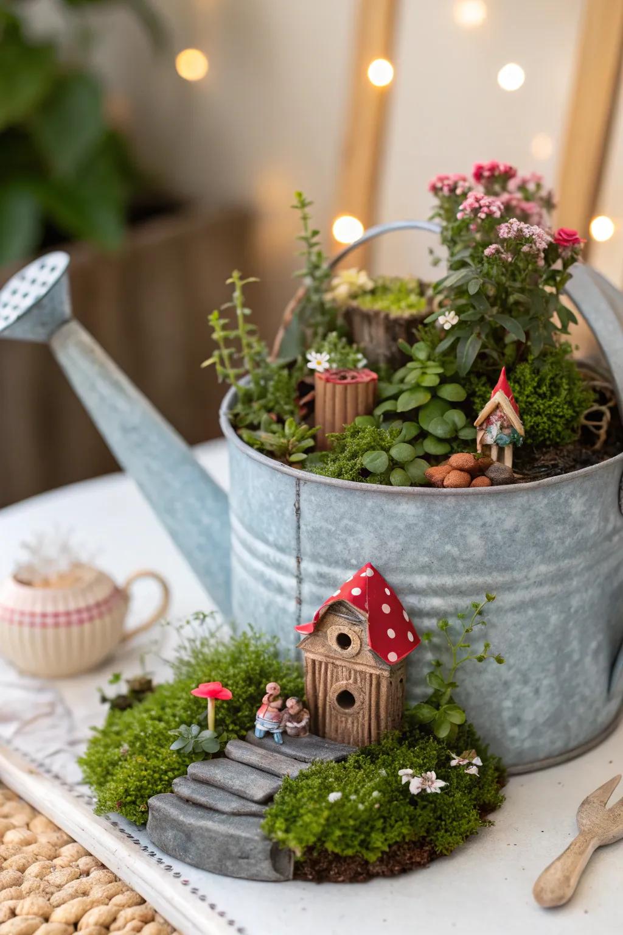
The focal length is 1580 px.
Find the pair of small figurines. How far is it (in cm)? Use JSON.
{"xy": [280, 716], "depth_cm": 87.2}
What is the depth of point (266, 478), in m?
0.889
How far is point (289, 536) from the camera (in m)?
0.887
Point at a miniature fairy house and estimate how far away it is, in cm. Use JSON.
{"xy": [358, 661], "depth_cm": 85.2}
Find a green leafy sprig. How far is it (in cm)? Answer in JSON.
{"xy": [446, 678], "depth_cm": 87.7}
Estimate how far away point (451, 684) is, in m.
0.863
